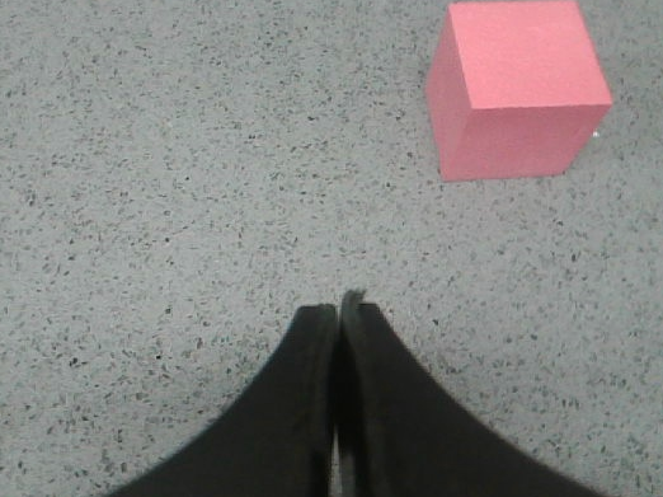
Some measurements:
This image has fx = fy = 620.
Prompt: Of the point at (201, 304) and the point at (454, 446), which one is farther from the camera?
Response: The point at (201, 304).

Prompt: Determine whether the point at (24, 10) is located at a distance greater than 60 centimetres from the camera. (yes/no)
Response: No.

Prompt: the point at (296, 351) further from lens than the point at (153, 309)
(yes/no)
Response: No.

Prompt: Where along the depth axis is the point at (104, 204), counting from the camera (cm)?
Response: About 28.6 centimetres.

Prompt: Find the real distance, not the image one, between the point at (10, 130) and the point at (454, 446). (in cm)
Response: About 29.5 centimetres.

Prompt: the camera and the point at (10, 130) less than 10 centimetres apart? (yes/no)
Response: No.

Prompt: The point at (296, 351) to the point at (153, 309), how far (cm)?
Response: About 18.4 centimetres.

